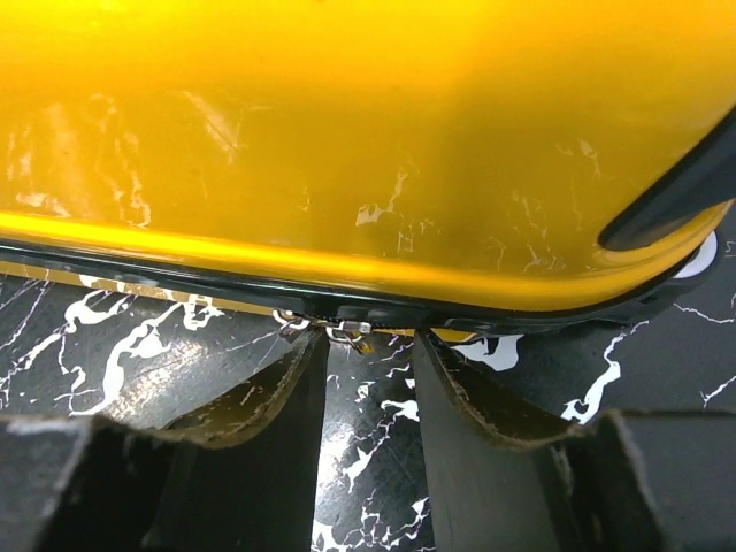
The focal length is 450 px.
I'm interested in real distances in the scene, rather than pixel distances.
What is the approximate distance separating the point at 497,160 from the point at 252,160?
3.8cm

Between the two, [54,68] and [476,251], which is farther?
[476,251]

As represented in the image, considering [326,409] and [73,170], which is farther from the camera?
[326,409]

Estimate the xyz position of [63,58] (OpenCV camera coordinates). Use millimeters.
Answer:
(-41, -30, 59)

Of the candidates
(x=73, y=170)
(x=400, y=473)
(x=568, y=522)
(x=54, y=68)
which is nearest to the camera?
(x=568, y=522)

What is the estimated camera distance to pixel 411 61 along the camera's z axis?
0.05 m

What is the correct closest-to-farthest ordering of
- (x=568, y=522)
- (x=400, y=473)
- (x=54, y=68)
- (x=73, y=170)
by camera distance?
(x=568, y=522) → (x=54, y=68) → (x=73, y=170) → (x=400, y=473)

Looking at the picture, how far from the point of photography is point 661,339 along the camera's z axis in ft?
0.79

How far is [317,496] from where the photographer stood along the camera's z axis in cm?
23.2

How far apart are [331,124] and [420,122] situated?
0.041ft

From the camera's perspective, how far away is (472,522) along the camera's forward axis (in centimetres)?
6.7

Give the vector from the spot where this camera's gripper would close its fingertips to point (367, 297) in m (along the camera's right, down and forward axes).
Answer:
(0.000, -0.015, -0.038)

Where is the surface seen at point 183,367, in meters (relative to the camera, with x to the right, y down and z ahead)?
(-0.107, 0.049, 0.254)

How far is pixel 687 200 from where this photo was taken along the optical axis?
0.217 feet

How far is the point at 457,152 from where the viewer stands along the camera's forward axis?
0.211ft

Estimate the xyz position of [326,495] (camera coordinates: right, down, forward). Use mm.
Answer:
(-24, 111, 231)

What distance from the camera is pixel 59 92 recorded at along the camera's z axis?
0.07 meters

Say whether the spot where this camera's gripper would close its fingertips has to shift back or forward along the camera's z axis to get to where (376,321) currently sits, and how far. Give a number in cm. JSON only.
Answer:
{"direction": "back", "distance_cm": 2.3}

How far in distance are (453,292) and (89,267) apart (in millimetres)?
100

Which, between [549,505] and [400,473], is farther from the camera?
[400,473]

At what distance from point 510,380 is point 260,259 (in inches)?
7.12

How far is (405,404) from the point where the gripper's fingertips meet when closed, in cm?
10.5

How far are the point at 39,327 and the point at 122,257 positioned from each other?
207 mm

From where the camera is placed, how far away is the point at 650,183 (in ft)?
0.21

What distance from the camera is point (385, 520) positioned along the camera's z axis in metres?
0.23

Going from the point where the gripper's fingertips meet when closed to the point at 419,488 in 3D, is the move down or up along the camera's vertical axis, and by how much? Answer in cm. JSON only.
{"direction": "down", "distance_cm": 8.7}

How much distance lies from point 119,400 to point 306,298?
7.71 inches
